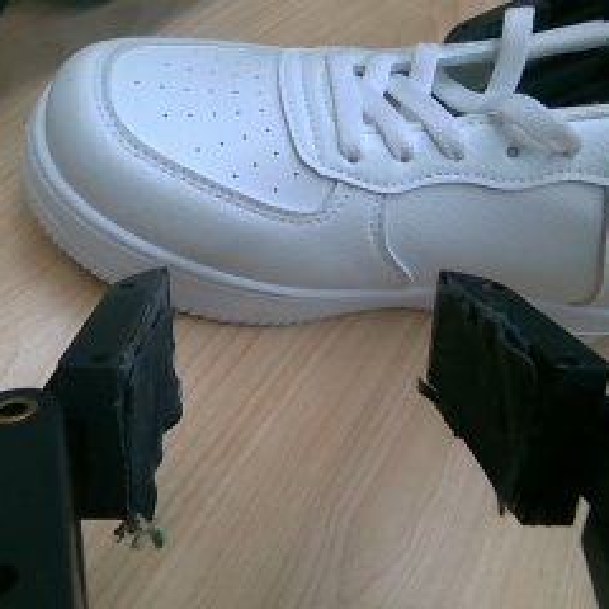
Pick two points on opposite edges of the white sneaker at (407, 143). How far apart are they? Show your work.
True span ≈ 8.5 cm
Edge pixels: (402, 305), (410, 49)
Apparent span = √((410 − 402)² + (305 − 49)²) = 256 px
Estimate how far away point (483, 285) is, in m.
0.10
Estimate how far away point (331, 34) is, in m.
0.31
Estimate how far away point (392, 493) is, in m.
0.20
